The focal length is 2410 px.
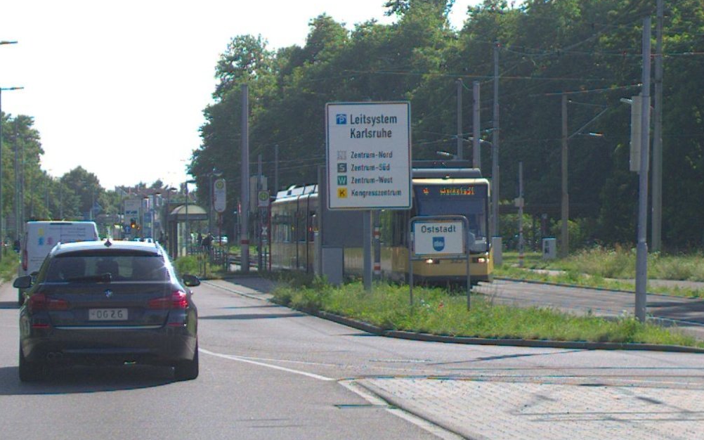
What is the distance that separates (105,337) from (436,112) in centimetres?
3039

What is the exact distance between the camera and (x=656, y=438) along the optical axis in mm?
17763

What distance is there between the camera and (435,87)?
5389cm

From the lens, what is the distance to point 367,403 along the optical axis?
21927 millimetres

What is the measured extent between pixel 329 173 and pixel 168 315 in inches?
1191

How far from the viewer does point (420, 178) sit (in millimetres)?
53909

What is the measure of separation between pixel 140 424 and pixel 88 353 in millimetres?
4795

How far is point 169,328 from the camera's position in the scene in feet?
78.3

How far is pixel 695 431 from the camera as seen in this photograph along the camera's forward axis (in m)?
18.6

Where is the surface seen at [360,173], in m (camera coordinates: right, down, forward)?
(0.19, -1.02, 53.93)

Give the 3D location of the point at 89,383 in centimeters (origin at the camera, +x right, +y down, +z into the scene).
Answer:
(-261, 161, 2397)

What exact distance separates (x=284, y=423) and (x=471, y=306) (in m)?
24.0

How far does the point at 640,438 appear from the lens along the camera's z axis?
58.3ft

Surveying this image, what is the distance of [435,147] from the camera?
2109 inches

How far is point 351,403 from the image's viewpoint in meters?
21.9

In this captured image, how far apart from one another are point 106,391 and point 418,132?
103 feet

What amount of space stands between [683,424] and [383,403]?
3551mm

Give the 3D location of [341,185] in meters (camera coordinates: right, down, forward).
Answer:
(-0.23, -0.77, 53.86)
